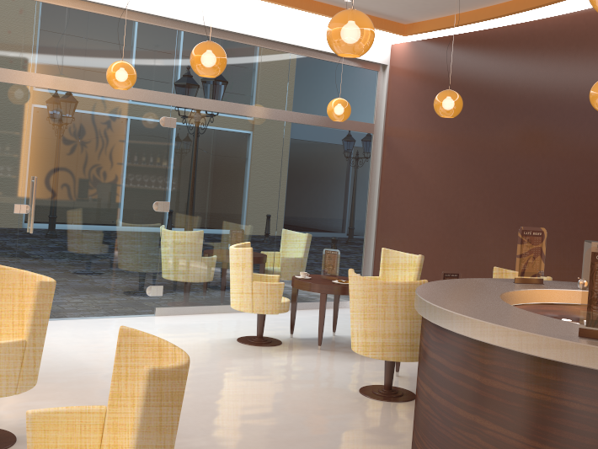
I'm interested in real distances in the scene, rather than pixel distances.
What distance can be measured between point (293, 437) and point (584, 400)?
7.50 feet

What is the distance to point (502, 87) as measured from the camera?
8.90m

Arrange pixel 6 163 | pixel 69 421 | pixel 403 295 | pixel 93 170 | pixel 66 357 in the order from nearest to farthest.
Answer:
1. pixel 69 421
2. pixel 403 295
3. pixel 66 357
4. pixel 6 163
5. pixel 93 170

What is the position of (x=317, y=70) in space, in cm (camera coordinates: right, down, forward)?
(24, -208, 999)

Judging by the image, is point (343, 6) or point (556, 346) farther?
point (343, 6)

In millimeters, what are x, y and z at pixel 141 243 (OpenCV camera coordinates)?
(-1839, 223, 8744)

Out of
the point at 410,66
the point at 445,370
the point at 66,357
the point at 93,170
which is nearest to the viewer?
the point at 445,370

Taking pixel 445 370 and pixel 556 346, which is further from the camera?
pixel 445 370

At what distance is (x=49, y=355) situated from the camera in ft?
22.1

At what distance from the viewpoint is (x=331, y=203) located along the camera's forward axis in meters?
10.3

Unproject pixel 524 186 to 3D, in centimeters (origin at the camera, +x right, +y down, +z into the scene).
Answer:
(259, -44, 856)

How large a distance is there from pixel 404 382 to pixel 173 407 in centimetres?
426

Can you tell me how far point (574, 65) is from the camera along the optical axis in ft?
26.1

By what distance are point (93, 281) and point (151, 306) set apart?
0.78 meters

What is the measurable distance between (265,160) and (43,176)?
2.84 metres

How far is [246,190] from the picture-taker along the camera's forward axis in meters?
9.51

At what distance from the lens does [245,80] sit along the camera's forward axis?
9.35 metres

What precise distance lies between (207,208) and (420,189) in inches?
114

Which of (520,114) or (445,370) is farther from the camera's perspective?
(520,114)

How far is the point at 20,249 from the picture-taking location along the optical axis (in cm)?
795

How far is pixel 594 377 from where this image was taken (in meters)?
3.27

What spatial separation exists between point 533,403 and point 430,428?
0.82 metres

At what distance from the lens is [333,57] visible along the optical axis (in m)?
10.1
